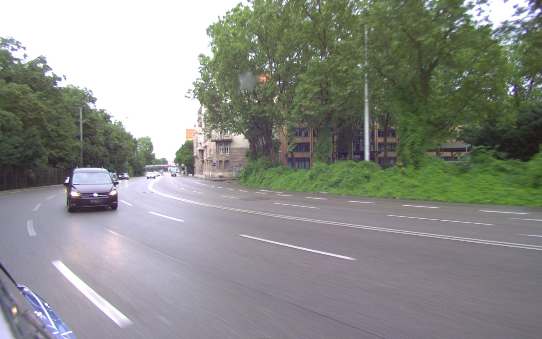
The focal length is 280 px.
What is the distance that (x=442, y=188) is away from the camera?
16.4 metres

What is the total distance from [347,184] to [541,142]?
61.7ft

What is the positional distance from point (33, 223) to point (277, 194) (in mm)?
15277

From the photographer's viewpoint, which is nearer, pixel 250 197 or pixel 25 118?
pixel 250 197

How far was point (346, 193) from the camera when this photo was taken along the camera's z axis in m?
20.1

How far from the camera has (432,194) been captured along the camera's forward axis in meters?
16.3

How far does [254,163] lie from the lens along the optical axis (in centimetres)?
4037

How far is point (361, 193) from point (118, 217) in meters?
15.1

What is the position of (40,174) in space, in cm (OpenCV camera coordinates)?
(-2381, 64, 2966)

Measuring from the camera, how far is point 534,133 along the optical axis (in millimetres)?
24518

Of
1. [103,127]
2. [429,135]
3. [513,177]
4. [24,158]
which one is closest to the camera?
[513,177]

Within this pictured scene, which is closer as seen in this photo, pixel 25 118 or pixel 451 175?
pixel 451 175

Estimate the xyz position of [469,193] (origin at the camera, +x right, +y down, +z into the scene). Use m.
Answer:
(11.05, 1.31, 15.33)

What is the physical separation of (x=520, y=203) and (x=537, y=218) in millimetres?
5173

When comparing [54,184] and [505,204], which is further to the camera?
[54,184]

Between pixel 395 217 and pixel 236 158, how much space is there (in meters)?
49.8

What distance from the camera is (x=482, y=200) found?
47.8 feet

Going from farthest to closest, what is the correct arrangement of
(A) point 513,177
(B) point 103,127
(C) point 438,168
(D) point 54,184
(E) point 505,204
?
(B) point 103,127 > (D) point 54,184 > (C) point 438,168 > (A) point 513,177 > (E) point 505,204

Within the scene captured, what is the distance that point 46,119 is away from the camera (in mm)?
33508

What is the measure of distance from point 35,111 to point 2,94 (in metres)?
3.76

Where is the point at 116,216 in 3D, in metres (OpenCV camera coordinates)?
(-5.44, 1.68, 10.16)

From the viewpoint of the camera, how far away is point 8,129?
24902 millimetres

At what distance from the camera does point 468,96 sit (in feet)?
70.2
